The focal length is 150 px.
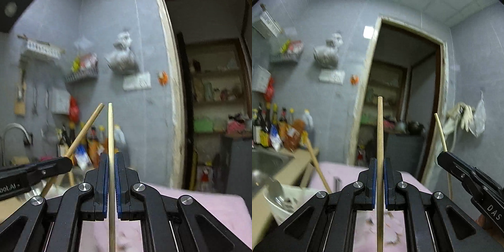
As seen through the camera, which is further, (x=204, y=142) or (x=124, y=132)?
(x=204, y=142)

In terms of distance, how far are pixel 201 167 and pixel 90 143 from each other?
1421mm

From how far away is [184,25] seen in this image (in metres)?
1.726

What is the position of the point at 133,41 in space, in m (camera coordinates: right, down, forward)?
(0.063, -0.538, 0.881)

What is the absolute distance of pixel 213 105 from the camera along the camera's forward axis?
70.90 inches

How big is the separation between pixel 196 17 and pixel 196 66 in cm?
69.0

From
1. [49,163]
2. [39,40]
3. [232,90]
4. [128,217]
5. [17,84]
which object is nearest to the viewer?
[128,217]

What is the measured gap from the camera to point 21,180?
8.9 centimetres

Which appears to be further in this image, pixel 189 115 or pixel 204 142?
pixel 204 142

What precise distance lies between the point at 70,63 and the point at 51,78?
0.238 m

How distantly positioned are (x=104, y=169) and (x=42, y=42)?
1.133 m

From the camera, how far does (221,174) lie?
1.153 meters

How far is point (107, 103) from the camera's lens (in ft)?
3.248

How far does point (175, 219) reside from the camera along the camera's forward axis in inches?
2.65

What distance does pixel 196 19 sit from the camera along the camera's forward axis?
5.170ft

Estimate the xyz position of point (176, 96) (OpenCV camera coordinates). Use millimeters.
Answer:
(274, -154, 784)

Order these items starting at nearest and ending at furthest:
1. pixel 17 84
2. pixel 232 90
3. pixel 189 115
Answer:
pixel 17 84 → pixel 189 115 → pixel 232 90

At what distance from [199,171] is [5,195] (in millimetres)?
1959

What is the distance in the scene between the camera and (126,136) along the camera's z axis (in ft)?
3.011

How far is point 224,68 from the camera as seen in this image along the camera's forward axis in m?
1.634

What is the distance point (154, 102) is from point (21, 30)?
3.238 ft

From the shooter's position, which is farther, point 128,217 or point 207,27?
point 207,27

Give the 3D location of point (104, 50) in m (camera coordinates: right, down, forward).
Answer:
(-0.145, -0.539, 0.999)
